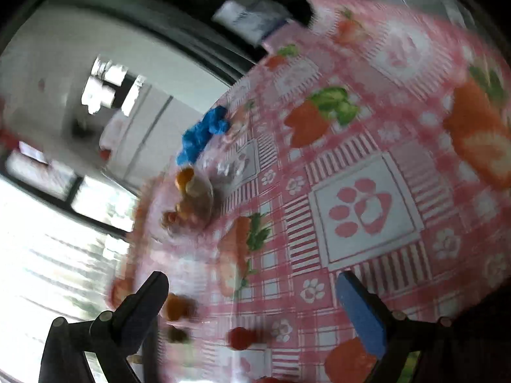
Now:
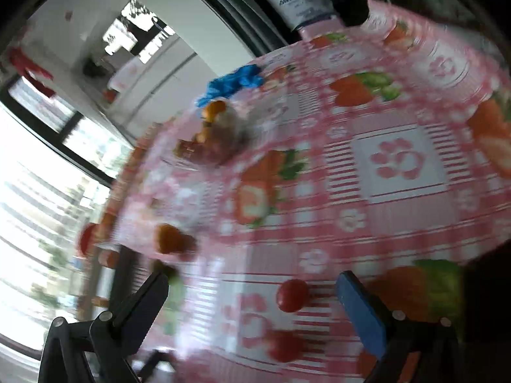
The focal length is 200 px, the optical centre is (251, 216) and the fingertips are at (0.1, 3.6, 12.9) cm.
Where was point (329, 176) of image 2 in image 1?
[290, 243]
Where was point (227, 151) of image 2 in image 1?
[206, 217]
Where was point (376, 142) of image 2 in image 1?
[334, 191]
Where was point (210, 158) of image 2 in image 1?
[191, 228]
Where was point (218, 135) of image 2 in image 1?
[192, 205]
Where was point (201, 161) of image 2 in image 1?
[185, 234]
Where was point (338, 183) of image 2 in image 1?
[299, 250]
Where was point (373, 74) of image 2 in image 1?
[327, 91]
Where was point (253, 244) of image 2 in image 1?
[235, 315]
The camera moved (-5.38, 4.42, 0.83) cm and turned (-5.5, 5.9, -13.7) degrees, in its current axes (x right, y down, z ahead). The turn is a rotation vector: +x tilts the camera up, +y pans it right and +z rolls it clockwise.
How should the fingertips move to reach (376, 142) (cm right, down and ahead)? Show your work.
In image 1: (334, 191)
Lens distortion: too large to triangulate
Depth ≈ 13.9 cm
Right of the camera ≈ 10.7 cm
Down from the camera ≈ -6.3 cm
Offset = (right, down, depth) − fingertips = (10.7, -6.3, 13.9) − (0.1, 3.6, 12.9) = (10.6, -9.9, 1.0) cm
Between the fingers? no
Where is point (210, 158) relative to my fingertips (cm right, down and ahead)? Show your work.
In image 1: (191, 228)
Lens distortion: small
Corrected for the turn = (191, 228) rotated by (5.5, -5.9, 13.7) degrees = (169, 191)
Parallax in x = 169 − 210 = -41 px
Pixels from centre = 169 − 251 = -82 px
Depth = (focal length × move right − pixels from centre × move ahead) ÷ parallax = (200 × (-5.38) − (-82) × 0.83) ÷ (-41) = (-1076 − (-68.06)) ÷ (-41) = -1007.94 ÷ (-41) = 24.6 cm
Right of the camera ≈ -5.3 cm
Down from the camera ≈ -7.4 cm
Offset = (right, down, depth) − fingertips = (-5.3, -7.4, 24.6) − (0.1, 3.6, 12.9) = (-5.4, -11.0, 11.7) cm
Between the fingers? no
